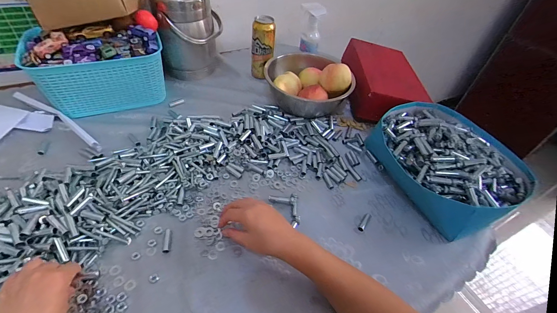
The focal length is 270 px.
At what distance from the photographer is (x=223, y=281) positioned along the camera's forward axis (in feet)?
1.42

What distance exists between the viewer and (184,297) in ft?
1.34

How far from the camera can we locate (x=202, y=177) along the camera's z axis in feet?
1.80

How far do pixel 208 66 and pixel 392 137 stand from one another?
57.1cm

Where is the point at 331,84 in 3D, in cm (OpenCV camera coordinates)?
(13.7, -18.6, 69.6)

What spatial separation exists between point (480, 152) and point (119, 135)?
0.77 m

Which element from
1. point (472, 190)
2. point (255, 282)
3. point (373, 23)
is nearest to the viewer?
point (255, 282)

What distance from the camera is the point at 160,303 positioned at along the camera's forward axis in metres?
0.40

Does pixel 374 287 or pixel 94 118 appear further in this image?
pixel 94 118

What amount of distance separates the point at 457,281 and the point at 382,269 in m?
0.13

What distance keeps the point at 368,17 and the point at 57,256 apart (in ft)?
5.00

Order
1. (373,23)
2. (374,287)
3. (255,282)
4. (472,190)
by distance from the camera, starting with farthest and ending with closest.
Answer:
1. (373,23)
2. (472,190)
3. (255,282)
4. (374,287)

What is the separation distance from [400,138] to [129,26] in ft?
2.15

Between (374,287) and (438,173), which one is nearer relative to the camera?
(374,287)

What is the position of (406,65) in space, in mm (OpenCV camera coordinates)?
(367, -260, 779)

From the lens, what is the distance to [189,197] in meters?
0.52

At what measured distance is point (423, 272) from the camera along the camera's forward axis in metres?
0.47

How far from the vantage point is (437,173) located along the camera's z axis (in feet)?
1.66

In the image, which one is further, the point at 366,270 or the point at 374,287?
the point at 366,270

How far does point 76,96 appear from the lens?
1.986 ft

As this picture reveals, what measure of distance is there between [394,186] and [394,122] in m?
0.14

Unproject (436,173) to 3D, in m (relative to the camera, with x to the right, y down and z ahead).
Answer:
(0.292, 0.031, 0.502)

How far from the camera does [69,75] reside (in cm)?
57.2
